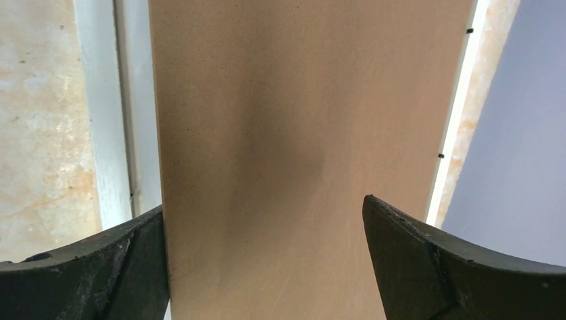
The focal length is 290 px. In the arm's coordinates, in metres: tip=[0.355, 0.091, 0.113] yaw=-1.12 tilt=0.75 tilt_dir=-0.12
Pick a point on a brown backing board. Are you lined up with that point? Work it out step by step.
Brown backing board: at (267, 71)
Going straight down, the gripper lands at: (271, 198)
Error right in the picture ~ -0.003 m
Error up in the picture ~ 0.065 m
Picture right, in the arm's axes = (cos(yaw), sin(yaw)) = (cos(-1.12), sin(-1.12)) = (0.436, -0.900)
Picture up, in the arm's axes = (-sin(yaw), cos(yaw)) = (0.900, 0.436)
Move = error right * picture right + error up * picture up = -0.003 * (0.436, -0.900) + 0.065 * (0.900, 0.436) = (0.057, 0.031) m
Target = tip + move = (0.355, 0.091) + (0.057, 0.031) = (0.412, 0.122) m
Length of the move = sqrt(0.057**2 + 0.031**2) = 0.065 m
Lined up (within 0.02 m)? 0.065 >= 0.02, so no
